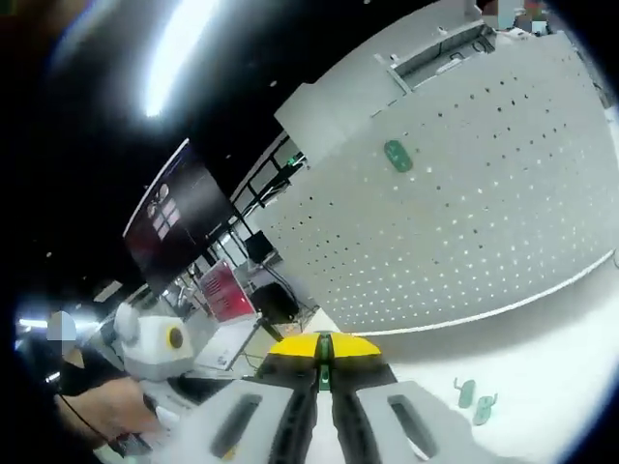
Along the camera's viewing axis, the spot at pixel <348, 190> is 11.5 inches out.
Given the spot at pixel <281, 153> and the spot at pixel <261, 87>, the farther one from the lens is the spot at pixel <281, 153>.
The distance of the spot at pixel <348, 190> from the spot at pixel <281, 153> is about 157.4 inches.
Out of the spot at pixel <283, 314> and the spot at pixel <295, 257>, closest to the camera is the spot at pixel <295, 257>.
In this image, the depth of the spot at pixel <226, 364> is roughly 19.1 inches.
